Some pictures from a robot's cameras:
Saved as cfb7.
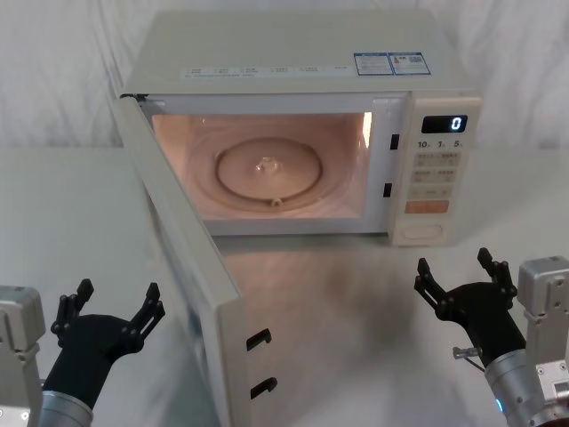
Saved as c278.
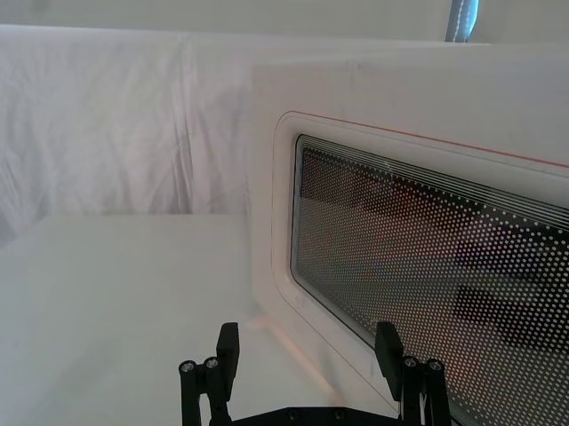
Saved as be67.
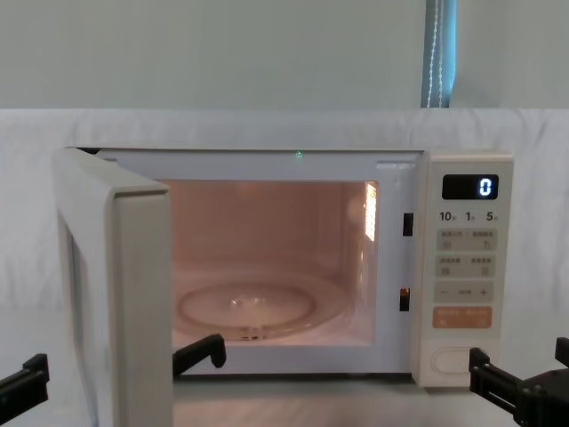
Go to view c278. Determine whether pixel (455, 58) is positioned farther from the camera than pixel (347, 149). no
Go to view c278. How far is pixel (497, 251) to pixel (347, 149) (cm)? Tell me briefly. Estimated: 10.0cm.
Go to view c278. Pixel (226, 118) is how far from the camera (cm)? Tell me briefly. 63.1cm from the camera.
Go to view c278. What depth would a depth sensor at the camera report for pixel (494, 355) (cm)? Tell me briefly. Somewhere near 16.5cm.
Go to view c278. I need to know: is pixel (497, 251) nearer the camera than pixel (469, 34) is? yes
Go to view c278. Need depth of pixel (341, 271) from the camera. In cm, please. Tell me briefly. Roughly 24.8cm.
